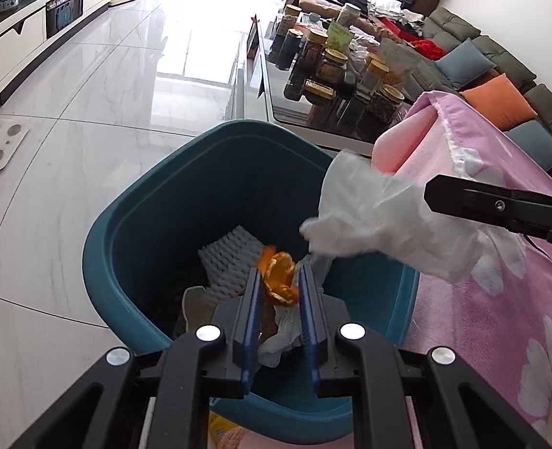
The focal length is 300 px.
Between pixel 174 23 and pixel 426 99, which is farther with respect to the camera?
pixel 174 23

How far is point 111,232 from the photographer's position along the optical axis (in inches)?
5.70

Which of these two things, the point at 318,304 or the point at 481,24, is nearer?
the point at 318,304

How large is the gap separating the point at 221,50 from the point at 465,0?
2495mm

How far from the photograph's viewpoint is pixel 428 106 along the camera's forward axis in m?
0.355

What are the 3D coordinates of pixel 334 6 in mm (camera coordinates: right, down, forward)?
(424, -1584, 1713)

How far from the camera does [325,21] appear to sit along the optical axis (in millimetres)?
1257

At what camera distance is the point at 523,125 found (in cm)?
120.9

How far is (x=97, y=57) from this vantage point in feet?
4.000

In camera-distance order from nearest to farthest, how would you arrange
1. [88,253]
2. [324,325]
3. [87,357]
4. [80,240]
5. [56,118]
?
1. [324,325]
2. [88,253]
3. [87,357]
4. [80,240]
5. [56,118]

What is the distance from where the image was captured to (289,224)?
0.842ft

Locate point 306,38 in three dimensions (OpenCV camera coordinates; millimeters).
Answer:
(101, -609, 839)

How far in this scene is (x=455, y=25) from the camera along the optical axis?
178.9 centimetres

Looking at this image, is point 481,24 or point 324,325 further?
point 481,24

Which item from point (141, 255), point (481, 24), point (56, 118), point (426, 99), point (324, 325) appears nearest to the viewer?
point (324, 325)

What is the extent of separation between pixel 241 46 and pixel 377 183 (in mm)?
2005

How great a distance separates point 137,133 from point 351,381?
116.2cm

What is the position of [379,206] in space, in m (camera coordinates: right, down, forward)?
(0.056, -0.009, 0.153)

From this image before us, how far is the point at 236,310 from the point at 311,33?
3.182 feet

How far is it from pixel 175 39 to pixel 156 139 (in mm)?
1035

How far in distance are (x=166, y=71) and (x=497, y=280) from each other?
5.292 ft

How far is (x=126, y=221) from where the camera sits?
0.156 metres

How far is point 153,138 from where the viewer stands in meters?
1.029
